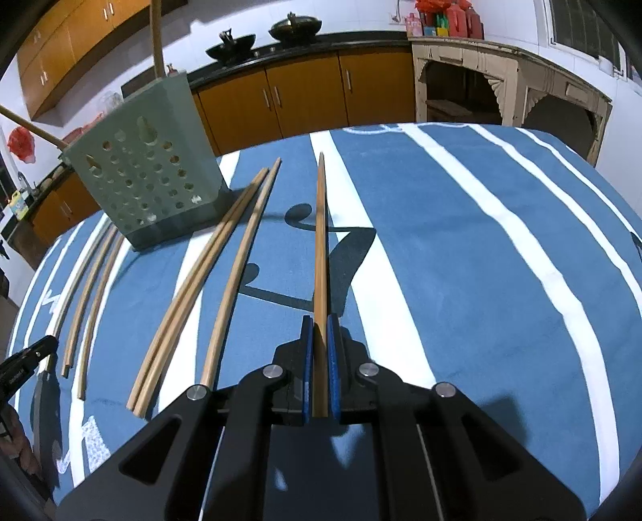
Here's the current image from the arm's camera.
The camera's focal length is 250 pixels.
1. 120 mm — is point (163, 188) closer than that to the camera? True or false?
False
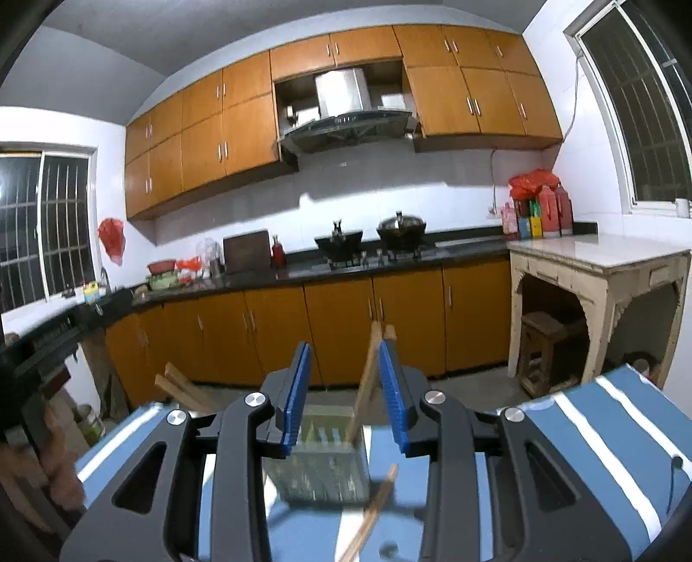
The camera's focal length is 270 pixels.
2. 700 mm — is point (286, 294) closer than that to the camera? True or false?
False
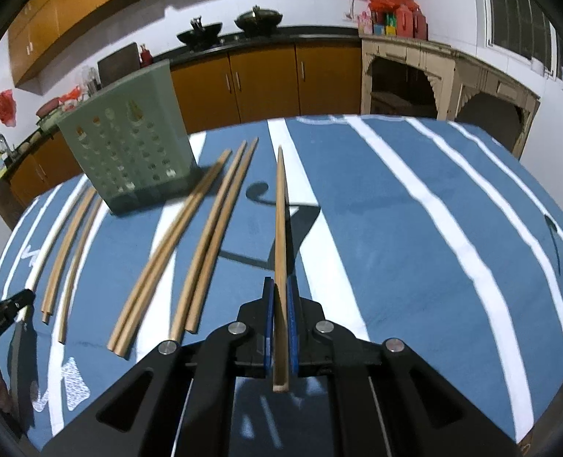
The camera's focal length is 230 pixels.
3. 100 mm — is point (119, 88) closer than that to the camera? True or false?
False
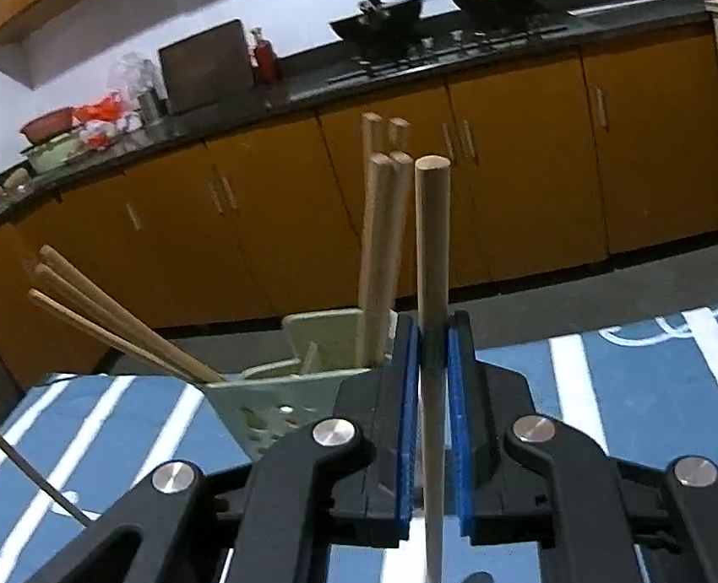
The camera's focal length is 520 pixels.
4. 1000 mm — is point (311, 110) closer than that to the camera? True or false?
False
